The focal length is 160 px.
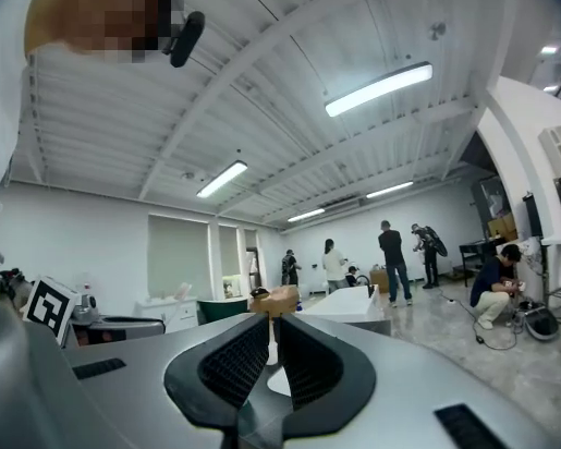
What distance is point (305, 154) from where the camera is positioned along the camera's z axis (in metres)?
2.636

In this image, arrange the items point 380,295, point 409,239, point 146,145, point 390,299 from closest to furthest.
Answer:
point 146,145
point 390,299
point 380,295
point 409,239

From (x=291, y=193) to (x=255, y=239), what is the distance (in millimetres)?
2008

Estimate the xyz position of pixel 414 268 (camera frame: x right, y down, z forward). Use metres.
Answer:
(3.672, 1.177, 3.694)

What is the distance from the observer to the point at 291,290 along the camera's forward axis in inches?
143.83

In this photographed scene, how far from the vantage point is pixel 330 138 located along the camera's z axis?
2.329 metres

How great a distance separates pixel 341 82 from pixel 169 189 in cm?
328.8

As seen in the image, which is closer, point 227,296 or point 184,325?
point 184,325

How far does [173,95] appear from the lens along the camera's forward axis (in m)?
1.237

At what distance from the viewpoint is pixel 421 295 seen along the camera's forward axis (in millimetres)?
2612

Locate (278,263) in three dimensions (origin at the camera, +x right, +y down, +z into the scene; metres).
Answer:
(-0.069, 1.279, 5.314)

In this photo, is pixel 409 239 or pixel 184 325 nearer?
pixel 184 325

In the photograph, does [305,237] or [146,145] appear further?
[305,237]

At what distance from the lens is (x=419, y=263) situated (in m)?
3.628

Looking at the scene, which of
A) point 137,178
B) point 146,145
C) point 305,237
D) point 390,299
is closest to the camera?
point 146,145

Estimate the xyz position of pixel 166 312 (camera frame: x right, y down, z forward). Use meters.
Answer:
(-1.915, 1.464, 2.196)

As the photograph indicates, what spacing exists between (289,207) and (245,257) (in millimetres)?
1948

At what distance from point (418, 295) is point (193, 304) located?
4.522 m

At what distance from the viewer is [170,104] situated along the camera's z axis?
1.315 metres

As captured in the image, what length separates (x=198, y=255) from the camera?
3655 millimetres

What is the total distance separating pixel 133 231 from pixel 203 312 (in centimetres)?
213.9

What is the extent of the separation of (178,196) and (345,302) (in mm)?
3681

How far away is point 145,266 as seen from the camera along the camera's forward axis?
2524mm
